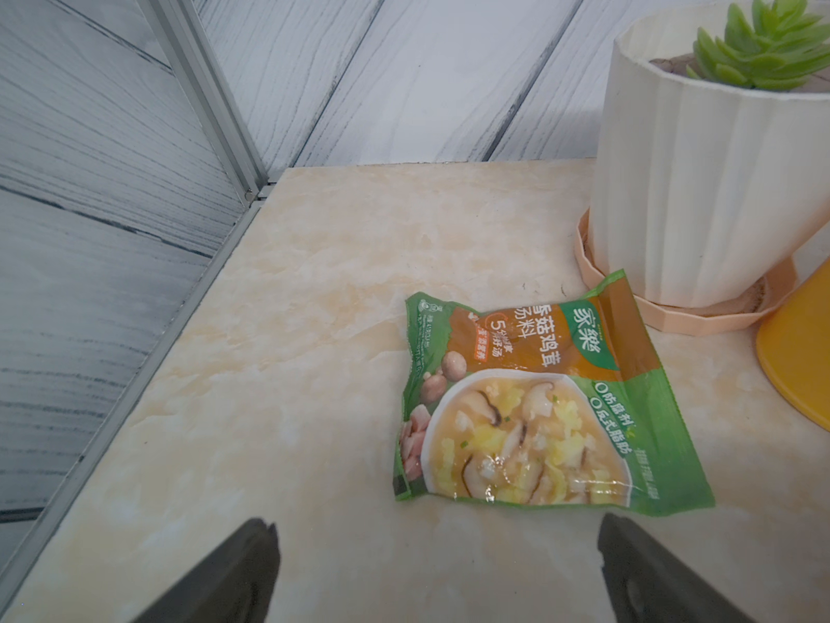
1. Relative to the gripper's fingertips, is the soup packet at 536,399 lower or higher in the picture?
higher
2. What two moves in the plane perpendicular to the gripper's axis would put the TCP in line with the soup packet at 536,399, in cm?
5.8 cm right; 2.6 cm down
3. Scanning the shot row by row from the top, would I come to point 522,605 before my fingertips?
no
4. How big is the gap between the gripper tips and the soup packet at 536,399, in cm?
around 10.9 cm
